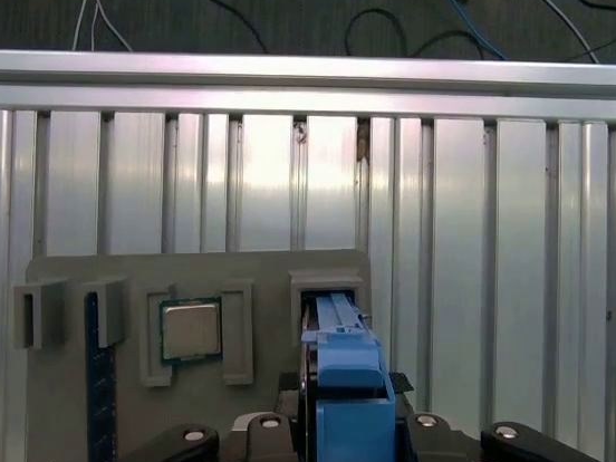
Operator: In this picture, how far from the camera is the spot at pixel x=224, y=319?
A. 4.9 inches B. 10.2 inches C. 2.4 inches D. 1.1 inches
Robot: B
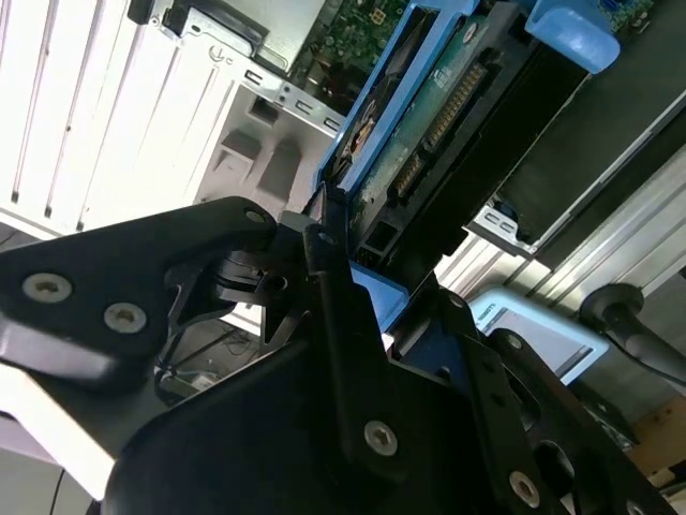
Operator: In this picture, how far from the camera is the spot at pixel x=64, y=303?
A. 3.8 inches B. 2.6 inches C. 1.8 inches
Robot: B
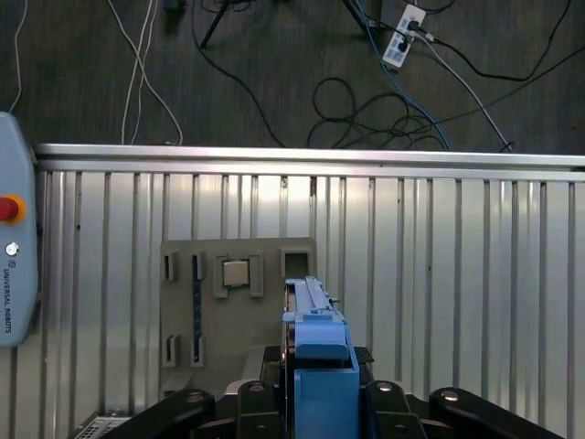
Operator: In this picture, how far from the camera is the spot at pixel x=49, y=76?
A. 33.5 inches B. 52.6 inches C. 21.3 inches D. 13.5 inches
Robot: B
